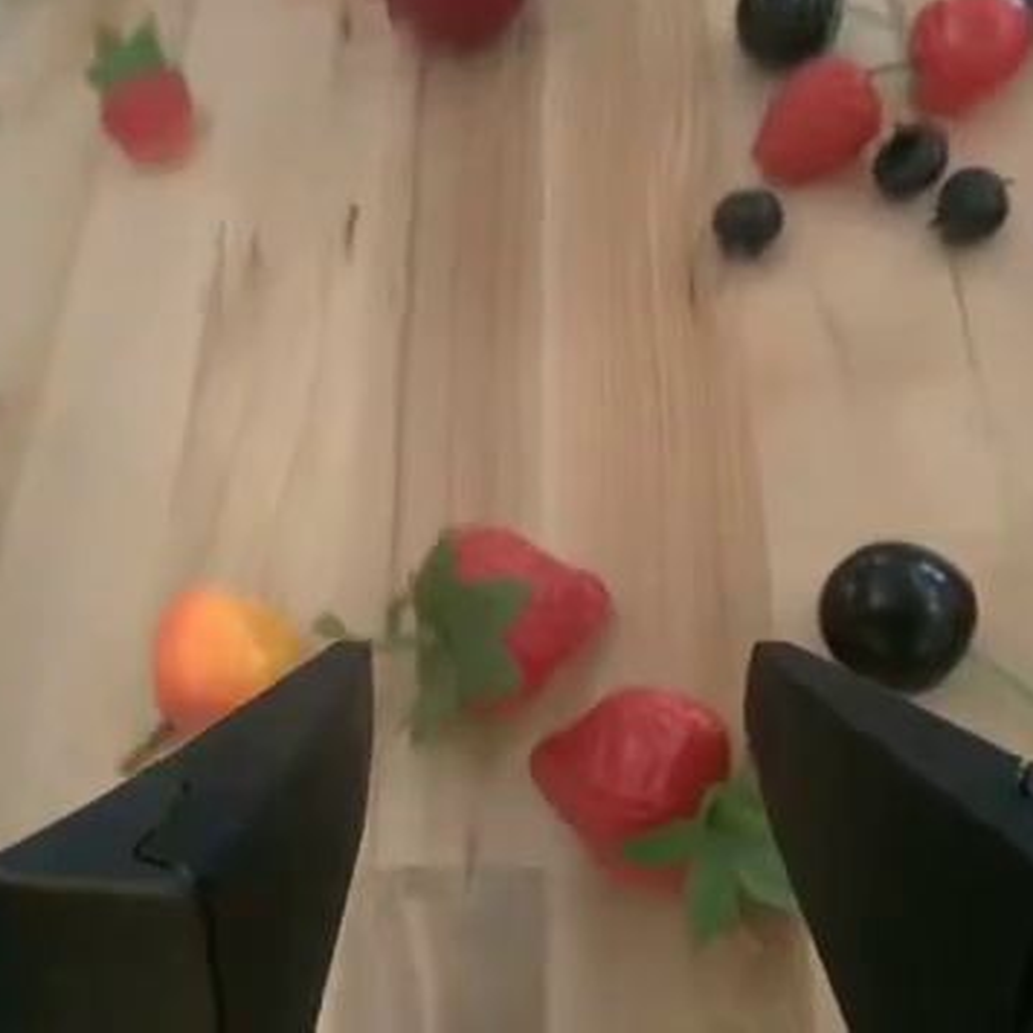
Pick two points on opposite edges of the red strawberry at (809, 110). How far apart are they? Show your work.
Actual size ≈ 2.3 cm
Edges: (790, 72), (838, 168)
Apparent size = √((838 − 790)² + (168 − 72)²) = 107 px
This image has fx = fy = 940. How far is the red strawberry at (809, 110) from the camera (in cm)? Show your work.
Distance = focal length × actual size ÷ apparent size = 940 × 2.3 ÷ 107 = 20.2 cm
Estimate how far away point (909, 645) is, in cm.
14.8
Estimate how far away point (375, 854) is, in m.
0.172
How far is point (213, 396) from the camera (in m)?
0.227
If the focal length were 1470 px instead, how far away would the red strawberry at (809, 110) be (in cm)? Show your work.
Distance = focal length × actual size ÷ apparent size = 1470 × 2.3 ÷ 107 = 31.6 cm
